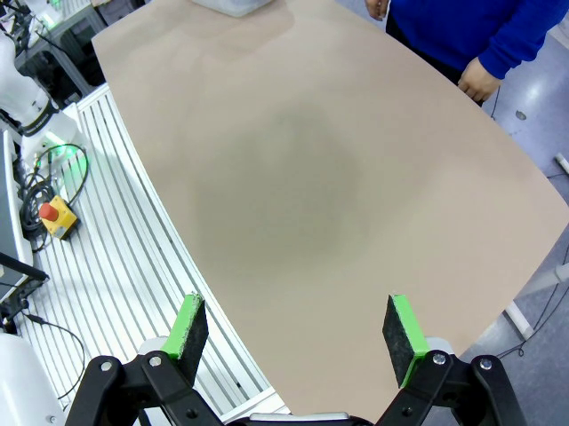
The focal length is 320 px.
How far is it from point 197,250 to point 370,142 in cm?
33.4

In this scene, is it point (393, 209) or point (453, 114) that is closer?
point (393, 209)

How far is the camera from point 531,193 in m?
0.464

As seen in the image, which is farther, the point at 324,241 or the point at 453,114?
the point at 453,114

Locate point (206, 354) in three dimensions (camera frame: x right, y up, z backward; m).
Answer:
(-0.150, -0.257, -0.561)

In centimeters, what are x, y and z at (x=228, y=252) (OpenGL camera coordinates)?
(-8.5, -4.9, -47.5)

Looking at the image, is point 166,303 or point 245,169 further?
point 166,303

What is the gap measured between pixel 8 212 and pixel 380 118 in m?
0.975

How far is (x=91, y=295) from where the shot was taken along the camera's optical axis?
0.623 meters

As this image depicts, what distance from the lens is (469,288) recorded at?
0.421 meters

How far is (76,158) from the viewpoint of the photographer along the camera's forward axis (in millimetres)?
775

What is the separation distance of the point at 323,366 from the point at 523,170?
1.628 feet

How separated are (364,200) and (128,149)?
2.026ft

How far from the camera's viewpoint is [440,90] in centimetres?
55.9

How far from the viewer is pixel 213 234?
1.599 ft

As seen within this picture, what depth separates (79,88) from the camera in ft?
5.398

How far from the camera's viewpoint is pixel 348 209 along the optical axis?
0.483 meters

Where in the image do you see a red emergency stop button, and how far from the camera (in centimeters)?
(53, 216), 62.1 centimeters
